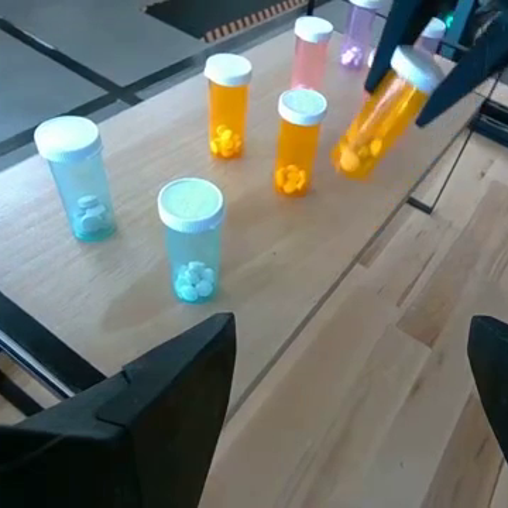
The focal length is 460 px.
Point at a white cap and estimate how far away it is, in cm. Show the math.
Position in the image: (227, 68)
Opposite edges: (203, 70), (251, 70)
Apparent size = 251 - 203 = 48 px
True size ≈ 2.7 cm
Distance = focal length * true size / apparent size = 460 * 2.7 / 48 = 25.9 cm
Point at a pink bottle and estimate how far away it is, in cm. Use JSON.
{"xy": [312, 27], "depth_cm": 32.2}
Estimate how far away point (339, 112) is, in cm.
36.0
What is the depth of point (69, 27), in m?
2.300
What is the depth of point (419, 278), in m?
0.464
